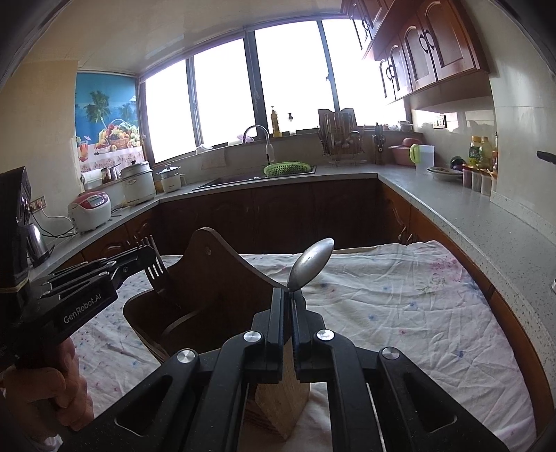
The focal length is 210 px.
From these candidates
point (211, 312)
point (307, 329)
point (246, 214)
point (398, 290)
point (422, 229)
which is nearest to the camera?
point (307, 329)

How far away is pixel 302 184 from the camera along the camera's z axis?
3.651ft

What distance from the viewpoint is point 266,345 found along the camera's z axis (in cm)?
7.6

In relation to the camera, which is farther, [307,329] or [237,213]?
[237,213]

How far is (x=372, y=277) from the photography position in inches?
13.50

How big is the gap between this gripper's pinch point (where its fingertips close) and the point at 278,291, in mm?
18

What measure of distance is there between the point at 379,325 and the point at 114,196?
1.95 meters

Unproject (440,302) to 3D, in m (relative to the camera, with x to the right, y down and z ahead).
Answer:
(0.242, 0.097, 0.252)

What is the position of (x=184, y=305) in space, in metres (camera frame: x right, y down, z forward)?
(-0.090, 0.061, 0.176)

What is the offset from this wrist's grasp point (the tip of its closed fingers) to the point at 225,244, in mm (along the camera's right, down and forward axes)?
(-40, -33, 13)

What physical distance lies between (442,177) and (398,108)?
41.48 inches

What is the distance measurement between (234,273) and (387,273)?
301 mm

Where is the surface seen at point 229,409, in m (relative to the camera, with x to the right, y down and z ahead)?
(-0.014, 0.046, 0.043)

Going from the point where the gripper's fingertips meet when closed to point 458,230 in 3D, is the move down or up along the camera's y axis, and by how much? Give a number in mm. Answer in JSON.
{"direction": "up", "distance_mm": 54}

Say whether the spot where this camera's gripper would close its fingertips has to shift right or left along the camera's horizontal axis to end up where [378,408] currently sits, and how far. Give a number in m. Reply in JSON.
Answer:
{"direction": "right", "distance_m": 0.032}

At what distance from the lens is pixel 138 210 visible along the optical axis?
3.681 feet

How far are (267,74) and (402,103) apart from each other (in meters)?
1.19

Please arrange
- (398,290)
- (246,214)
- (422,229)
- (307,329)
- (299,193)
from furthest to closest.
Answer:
(246,214)
(299,193)
(422,229)
(398,290)
(307,329)

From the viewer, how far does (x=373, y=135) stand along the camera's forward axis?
4.076 feet

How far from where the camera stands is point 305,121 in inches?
61.69

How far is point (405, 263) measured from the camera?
353 millimetres

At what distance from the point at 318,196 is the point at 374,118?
3.313 feet

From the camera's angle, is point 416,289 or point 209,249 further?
point 416,289

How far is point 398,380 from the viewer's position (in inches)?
1.97

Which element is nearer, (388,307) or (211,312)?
(211,312)

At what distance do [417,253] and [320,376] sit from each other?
0.40 metres

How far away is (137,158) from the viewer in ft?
5.74
